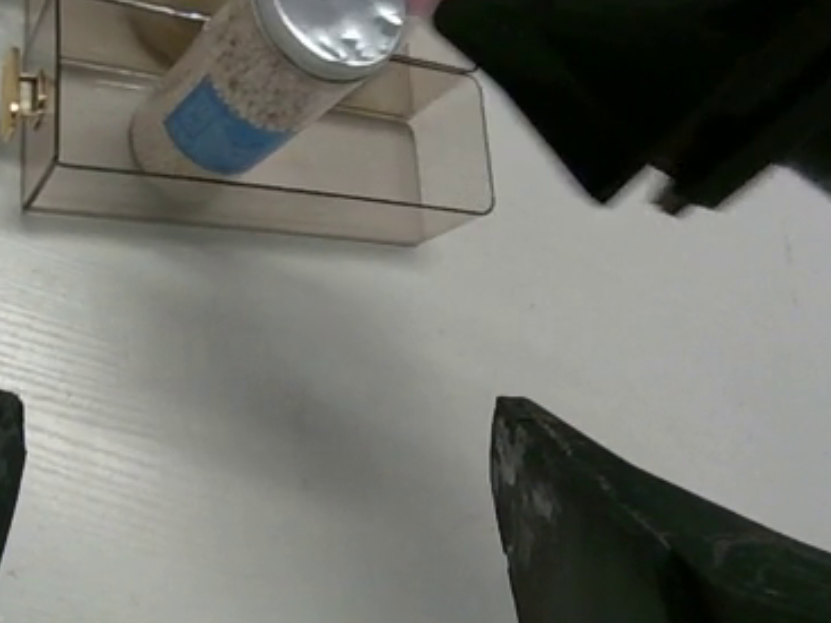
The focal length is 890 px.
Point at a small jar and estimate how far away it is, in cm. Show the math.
Pixel: (313, 21)
Opposite edges: (213, 21), (325, 113)
Apparent span = sqrt((325 - 213)^2 + (113 - 21)^2) = 145 px
Real span ≈ 5.4 cm
Distance = focal length * real span / apparent span = 890 * 5.4 / 145 = 33.1 cm
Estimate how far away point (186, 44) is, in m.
0.42
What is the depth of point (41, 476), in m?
0.38
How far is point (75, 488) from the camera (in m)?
0.39
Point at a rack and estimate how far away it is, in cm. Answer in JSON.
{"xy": [395, 168], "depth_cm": 50.6}
